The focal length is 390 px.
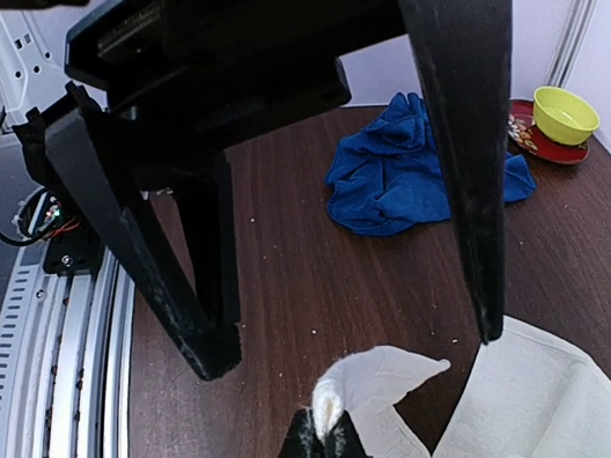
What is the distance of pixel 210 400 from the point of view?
0.958 ft

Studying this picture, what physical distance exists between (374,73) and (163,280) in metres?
0.551

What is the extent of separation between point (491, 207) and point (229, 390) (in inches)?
11.25

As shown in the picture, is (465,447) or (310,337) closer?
(465,447)

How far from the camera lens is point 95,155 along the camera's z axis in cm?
8.1

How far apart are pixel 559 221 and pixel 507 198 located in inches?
3.05

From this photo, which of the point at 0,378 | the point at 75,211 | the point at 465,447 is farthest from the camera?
the point at 75,211

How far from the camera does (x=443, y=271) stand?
37.1 centimetres

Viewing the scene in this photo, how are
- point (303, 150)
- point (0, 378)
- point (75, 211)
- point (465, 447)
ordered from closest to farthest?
1. point (465, 447)
2. point (0, 378)
3. point (75, 211)
4. point (303, 150)

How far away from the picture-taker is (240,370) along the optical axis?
310 mm

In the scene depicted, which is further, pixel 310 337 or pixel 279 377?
pixel 310 337

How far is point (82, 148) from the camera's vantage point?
8.1 centimetres

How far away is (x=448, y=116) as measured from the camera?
0.062 meters

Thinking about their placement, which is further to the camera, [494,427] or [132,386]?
[132,386]

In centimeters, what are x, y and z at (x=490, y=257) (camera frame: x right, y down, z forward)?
(3.5, 0.6, 6.9)

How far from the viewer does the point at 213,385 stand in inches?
11.80

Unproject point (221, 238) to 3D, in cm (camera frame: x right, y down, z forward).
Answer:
(-2.6, 0.3, 11.9)

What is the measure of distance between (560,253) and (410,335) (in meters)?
0.214

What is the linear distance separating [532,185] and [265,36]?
0.455m

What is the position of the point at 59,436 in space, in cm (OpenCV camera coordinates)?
(-21.2, 18.0, 26.0)

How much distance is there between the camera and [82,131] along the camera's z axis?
0.261 ft

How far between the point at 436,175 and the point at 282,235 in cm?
18.9

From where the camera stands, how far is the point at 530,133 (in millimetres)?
511
